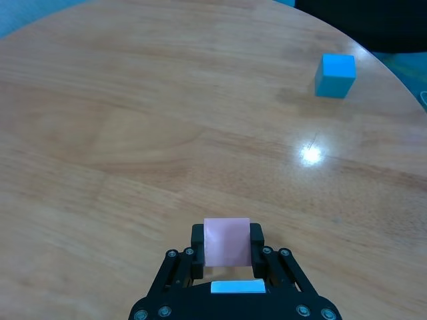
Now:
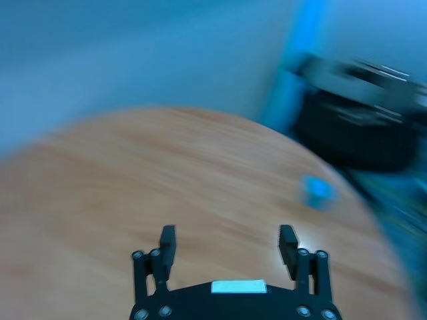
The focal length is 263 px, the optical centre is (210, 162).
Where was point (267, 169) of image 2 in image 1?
[262, 55]
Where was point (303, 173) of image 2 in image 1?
[312, 52]
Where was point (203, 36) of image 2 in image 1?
out of view
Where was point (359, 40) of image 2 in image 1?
out of view
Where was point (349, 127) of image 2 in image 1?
out of view
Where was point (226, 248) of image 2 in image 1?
[216, 168]
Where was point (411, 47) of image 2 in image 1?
out of view
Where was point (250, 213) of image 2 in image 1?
[244, 118]
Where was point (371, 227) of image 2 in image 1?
[412, 109]
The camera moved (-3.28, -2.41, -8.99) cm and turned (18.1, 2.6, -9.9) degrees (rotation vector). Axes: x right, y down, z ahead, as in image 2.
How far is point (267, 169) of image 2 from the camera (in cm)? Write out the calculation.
Match in image 1: (262, 55)
Lens distortion: small
Corrected for the turn = (262, 55) rotated by (-18.1, -2.6, 9.9) degrees = (256, 152)
Shift in y = 152 − 169 = -17 px
Pixels from centre = 152 − 162 = -10 px
Depth = (focal length × move down − pixels from centre × move ahead) ÷ shift = (263 × (-2.41) − (-10) × (-8.99)) ÷ (-17) = (-633.83 − 89.9) ÷ (-17) = -723.73 ÷ (-17) = 42.6 cm
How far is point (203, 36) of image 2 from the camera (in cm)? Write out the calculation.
Match in image 1: out of view, so can't triangulate
Depth by eye ≈ 64.2 cm
